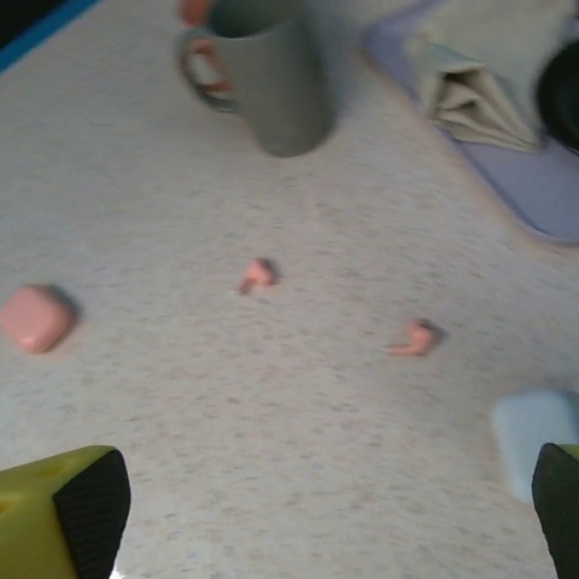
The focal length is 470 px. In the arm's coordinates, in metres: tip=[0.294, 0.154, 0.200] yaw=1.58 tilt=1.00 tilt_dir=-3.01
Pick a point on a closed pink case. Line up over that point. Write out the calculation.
Closed pink case: at (33, 316)
Spot straight below the gripper: (396, 533)
Offset right in the picture ≈ -0.261 m
Offset up in the picture ≈ 0.150 m
Picture right, in the arm's axes = (cos(yaw), sin(yaw)) = (cos(1.58), sin(1.58)) = (-0.009, 1.000)
Picture up, in the arm's axes = (-sin(yaw), cos(yaw)) = (-1.000, -0.009)
Move = offset right · picture right + offset up · picture up = -0.261 · (-0.009, 1.000) + 0.150 · (-1.000, -0.009) = (-0.148, -0.262) m
Goal = tip + move = (0.294, 0.154) + (-0.148, -0.262) = (0.146, -0.108) m
Length of the move = √((-0.148)² + (-0.262)²) = 0.301 m
Lined up before moving (within 0.02 m)? 0.301 ≥ 0.02, so no
